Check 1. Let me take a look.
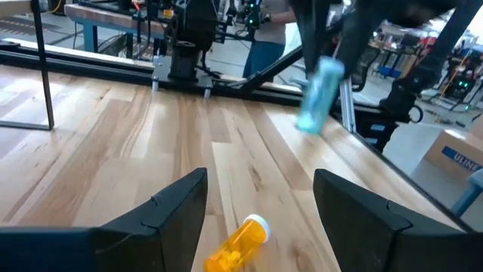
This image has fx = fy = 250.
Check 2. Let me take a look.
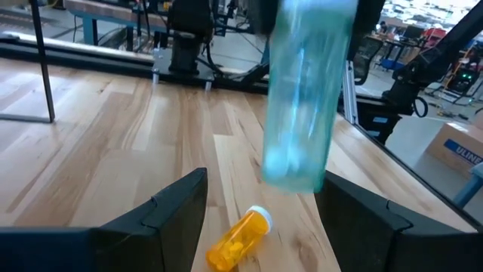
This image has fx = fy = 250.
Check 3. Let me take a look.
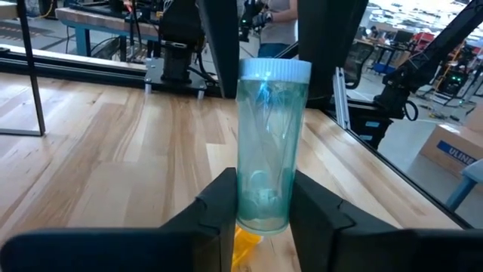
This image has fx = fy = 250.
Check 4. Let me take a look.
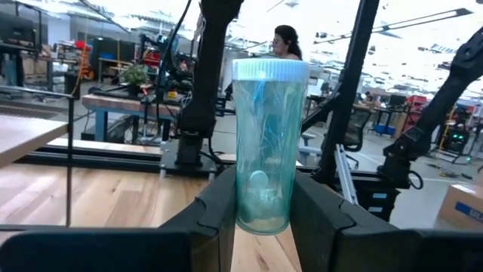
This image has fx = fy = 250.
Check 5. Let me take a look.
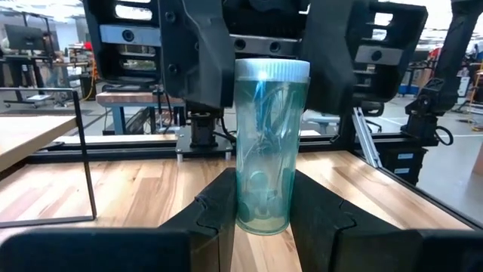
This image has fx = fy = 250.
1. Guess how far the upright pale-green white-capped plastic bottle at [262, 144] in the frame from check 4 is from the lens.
86 mm.
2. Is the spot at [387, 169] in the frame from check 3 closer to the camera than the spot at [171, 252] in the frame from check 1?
No.
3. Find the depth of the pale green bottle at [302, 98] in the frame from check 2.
81 mm.
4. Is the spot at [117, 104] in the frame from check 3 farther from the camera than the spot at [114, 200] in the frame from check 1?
Yes.
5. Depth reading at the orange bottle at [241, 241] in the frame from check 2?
205 mm.
